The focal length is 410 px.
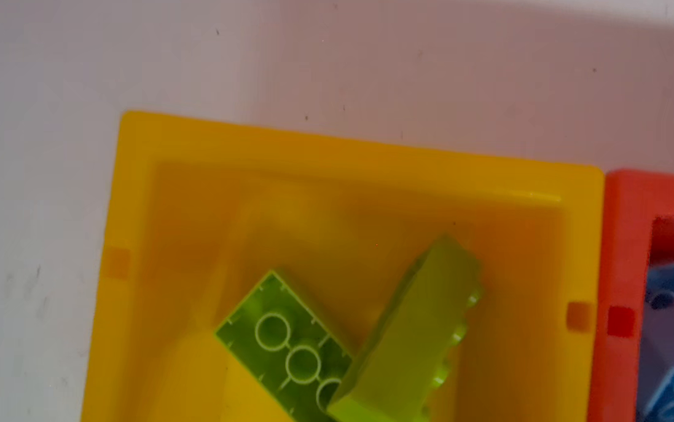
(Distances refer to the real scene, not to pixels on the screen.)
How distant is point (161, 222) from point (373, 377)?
71 mm

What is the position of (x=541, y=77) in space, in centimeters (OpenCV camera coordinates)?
(8.9, -5.4, 17.6)

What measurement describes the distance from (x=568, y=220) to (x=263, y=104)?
0.427 feet

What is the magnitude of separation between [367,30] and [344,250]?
90 mm

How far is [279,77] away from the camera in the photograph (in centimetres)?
18.3

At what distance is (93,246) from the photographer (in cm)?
18.3

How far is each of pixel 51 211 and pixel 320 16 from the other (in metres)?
0.140

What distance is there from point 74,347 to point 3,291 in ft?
0.123

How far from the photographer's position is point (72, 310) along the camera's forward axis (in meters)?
0.183

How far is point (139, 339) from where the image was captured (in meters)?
0.106

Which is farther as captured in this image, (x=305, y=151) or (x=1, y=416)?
(x=1, y=416)

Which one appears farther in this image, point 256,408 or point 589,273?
point 256,408

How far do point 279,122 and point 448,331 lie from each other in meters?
0.107

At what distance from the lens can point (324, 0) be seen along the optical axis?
0.602ft

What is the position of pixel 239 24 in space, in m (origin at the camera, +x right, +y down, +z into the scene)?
(-0.041, -0.075, 0.185)

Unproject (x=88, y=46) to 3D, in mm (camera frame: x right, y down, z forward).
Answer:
(-106, -66, 188)

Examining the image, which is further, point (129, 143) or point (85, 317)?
point (85, 317)

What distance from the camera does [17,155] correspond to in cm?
18.8

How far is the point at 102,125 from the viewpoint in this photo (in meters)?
0.186

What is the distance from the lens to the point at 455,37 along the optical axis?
179 mm

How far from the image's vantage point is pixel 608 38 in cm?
17.6
